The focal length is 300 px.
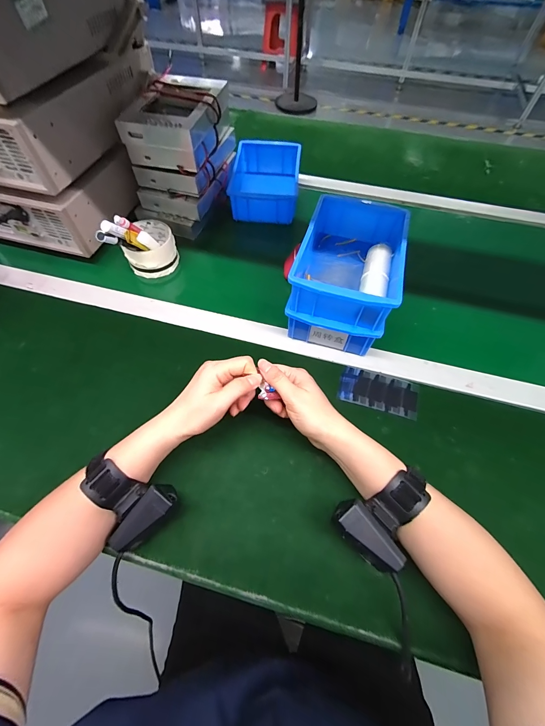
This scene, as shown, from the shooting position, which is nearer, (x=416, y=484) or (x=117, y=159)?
(x=416, y=484)

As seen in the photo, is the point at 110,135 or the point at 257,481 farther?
the point at 110,135

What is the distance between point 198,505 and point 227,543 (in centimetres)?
5.1

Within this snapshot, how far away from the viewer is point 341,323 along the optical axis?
404 mm

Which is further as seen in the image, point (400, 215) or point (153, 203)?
point (153, 203)

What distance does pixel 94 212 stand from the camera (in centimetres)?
51.9

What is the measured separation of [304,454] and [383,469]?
0.11m

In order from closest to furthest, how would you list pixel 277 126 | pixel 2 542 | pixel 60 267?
1. pixel 2 542
2. pixel 60 267
3. pixel 277 126

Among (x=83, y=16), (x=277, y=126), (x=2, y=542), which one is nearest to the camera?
(x=2, y=542)

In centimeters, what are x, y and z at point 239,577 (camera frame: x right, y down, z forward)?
(-3.4, 22.1, 31.1)

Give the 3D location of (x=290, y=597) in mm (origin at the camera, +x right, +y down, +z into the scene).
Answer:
(18, 237, 305)

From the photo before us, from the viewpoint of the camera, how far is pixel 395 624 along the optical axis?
0.30 meters

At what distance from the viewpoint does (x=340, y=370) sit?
1.467 feet

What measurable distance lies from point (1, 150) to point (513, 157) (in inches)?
44.66

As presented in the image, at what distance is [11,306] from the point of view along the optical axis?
48.8cm

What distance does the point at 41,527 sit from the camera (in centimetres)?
28.1

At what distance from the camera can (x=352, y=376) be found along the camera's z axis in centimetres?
44.0

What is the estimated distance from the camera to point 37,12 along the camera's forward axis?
36.2 cm

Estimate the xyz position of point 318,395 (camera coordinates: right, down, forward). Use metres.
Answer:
(0.048, 0.034, 0.318)

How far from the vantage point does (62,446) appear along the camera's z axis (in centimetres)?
36.7

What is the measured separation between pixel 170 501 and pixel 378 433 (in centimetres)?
26.3

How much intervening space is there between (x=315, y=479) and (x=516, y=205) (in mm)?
811

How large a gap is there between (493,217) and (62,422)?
0.88m
